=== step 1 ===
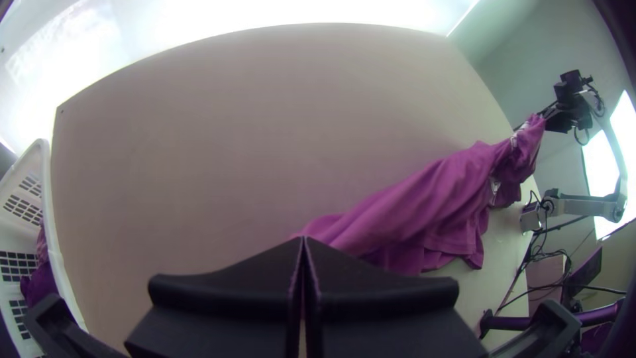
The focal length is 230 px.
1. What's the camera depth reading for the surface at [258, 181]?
around 11.0 in
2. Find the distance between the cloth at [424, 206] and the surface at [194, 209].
around 11.7 in
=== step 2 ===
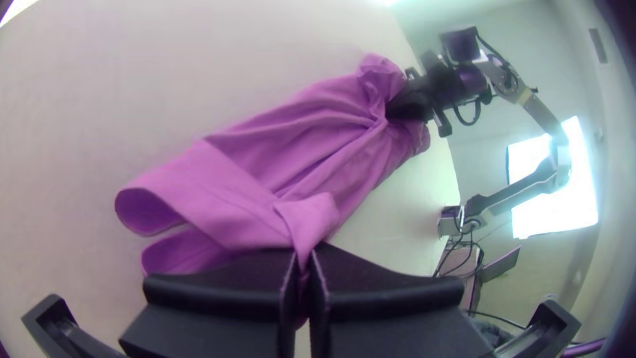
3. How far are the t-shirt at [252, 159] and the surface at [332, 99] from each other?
around 5.4 in
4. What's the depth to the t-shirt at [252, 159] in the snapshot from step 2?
around 7.8 in
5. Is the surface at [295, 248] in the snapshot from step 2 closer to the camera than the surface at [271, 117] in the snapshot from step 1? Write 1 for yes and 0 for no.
1
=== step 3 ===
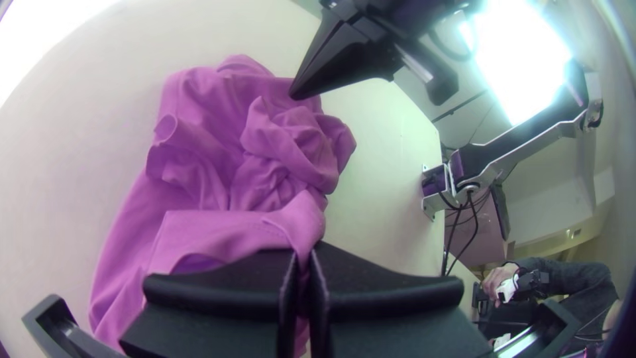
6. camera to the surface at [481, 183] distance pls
around 12.3 in
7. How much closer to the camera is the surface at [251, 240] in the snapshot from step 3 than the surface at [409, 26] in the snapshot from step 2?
43.0 in
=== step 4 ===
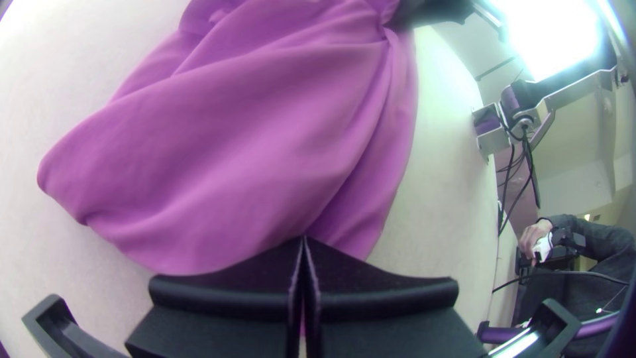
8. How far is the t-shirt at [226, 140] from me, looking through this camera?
around 3.5 in
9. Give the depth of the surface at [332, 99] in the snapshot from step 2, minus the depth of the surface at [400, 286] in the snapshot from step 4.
8.9 in
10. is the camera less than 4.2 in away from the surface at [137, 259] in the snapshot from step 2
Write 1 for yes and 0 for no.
0
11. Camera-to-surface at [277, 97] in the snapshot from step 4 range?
around 3.8 in
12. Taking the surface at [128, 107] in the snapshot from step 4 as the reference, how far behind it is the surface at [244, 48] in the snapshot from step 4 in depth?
around 1.5 in
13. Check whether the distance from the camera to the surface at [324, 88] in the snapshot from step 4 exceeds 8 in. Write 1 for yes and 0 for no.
0
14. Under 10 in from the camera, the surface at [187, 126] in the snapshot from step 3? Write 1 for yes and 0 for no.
1
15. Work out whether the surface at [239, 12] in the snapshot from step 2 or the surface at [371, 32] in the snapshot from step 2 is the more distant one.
the surface at [371, 32] in the snapshot from step 2
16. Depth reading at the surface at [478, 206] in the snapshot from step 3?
around 28.3 in
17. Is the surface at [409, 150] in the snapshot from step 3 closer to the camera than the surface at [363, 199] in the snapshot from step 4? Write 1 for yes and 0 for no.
0
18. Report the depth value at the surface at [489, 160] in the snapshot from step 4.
around 12.8 in
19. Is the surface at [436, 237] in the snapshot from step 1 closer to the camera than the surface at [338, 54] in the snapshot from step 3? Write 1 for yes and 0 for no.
0
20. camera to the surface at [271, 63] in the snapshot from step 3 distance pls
around 11.5 in
